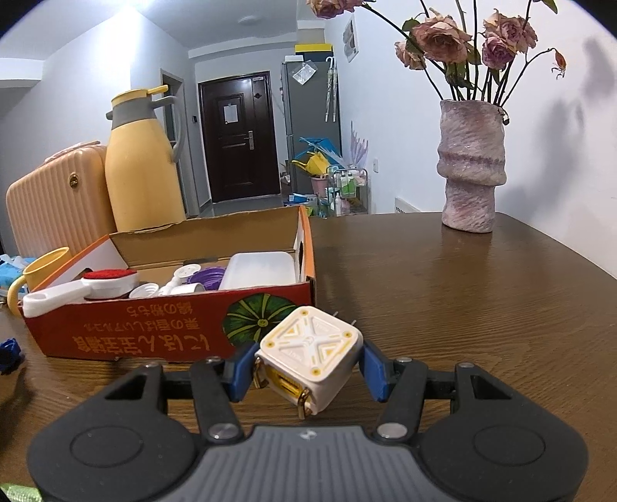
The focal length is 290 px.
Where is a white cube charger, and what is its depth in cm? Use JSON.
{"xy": [307, 358], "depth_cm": 11.9}
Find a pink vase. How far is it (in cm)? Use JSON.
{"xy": [472, 152], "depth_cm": 38.7}
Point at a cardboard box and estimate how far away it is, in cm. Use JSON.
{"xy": [187, 328], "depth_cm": 20.3}
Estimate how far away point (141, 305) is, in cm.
18.9
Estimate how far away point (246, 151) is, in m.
4.136
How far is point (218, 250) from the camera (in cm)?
41.1
